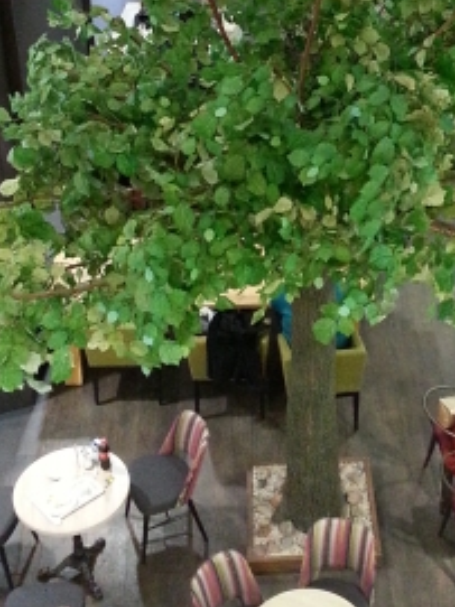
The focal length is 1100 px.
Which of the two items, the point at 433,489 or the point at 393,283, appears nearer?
the point at 393,283

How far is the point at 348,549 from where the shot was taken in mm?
6327

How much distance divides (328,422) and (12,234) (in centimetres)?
262

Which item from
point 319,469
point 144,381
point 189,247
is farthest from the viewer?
point 144,381

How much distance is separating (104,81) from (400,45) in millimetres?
1268

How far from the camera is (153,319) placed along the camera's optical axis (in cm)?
415

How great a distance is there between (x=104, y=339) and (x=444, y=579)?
3.40 meters

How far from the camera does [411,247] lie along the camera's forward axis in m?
4.48

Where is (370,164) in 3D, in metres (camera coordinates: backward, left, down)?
(-3.73, -0.49, -0.47)

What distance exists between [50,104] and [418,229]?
1676 millimetres

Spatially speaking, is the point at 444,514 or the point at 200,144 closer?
the point at 200,144

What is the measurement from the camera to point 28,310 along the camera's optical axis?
4366 millimetres

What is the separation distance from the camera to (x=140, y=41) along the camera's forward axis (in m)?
4.85

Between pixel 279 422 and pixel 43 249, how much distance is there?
13.0ft

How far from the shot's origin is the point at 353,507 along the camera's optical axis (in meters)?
7.19

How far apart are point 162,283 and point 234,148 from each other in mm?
540

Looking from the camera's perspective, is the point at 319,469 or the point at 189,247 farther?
the point at 319,469

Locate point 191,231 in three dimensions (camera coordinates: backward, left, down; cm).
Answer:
(-406, 13, -26)

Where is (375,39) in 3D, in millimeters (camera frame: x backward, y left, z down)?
(-3900, -534, -958)

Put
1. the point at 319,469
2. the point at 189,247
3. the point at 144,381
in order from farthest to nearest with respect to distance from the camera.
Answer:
the point at 144,381
the point at 319,469
the point at 189,247

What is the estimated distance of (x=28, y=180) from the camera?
4.62 m

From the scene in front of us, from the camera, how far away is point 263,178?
3972 millimetres

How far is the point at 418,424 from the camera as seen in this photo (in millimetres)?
7863
